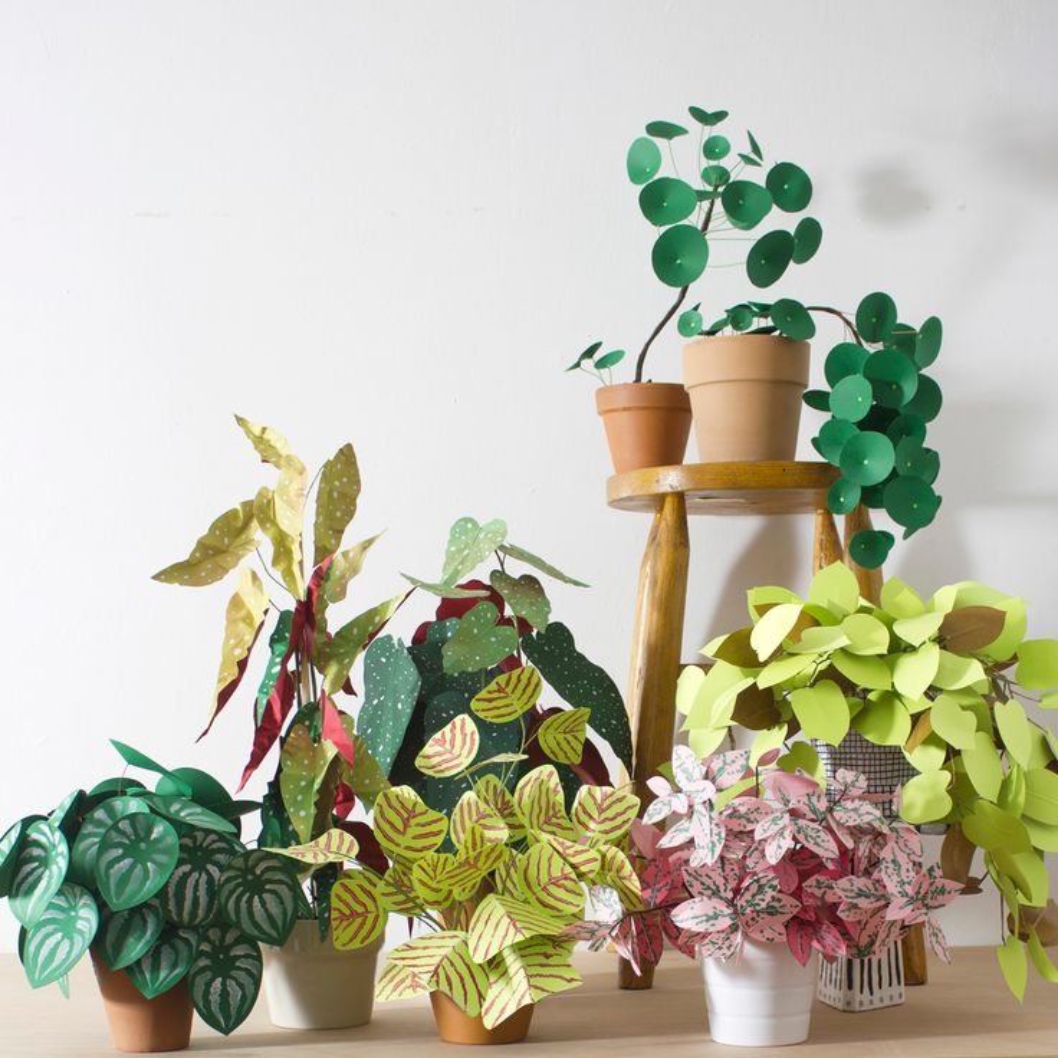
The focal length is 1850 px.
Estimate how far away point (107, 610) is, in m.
1.893
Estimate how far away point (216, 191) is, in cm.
193.4
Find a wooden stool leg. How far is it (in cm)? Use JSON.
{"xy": [657, 657], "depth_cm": 171.5}
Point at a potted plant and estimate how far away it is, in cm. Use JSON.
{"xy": [301, 706], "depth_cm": 152.9}
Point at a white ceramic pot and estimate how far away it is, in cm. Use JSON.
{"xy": [319, 982], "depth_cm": 148.2}
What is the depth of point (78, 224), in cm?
192.6
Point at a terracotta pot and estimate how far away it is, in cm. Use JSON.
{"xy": [745, 396], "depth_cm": 171.6}
